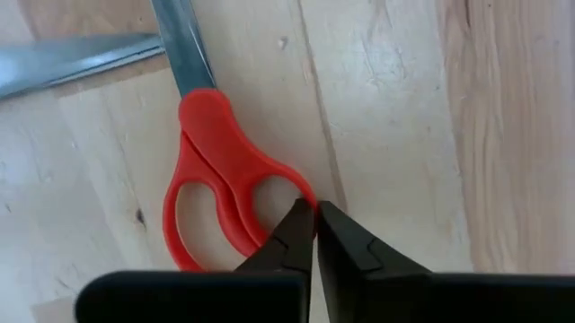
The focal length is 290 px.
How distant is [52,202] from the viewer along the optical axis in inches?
4.11

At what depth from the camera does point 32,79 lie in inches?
3.68

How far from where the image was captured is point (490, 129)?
0.338 ft

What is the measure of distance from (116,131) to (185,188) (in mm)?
30

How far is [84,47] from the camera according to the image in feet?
0.30

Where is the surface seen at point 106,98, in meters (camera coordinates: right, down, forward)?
(-0.061, -0.022, 0.098)

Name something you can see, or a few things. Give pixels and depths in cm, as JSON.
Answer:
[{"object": "red scissors", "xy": [220, 187], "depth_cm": 10.0}]

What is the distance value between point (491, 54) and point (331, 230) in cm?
8.1

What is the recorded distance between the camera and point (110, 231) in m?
0.11

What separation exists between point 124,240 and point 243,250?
4.5 cm

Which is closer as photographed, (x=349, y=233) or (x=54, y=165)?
(x=349, y=233)

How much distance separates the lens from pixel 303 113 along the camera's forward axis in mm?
100

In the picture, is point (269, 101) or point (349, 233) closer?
point (349, 233)

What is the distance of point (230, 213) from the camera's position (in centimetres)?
10.1

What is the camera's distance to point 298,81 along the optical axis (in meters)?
0.10

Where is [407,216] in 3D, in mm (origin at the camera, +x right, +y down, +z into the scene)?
(44, 20, 109)

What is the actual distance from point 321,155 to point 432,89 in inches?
1.74
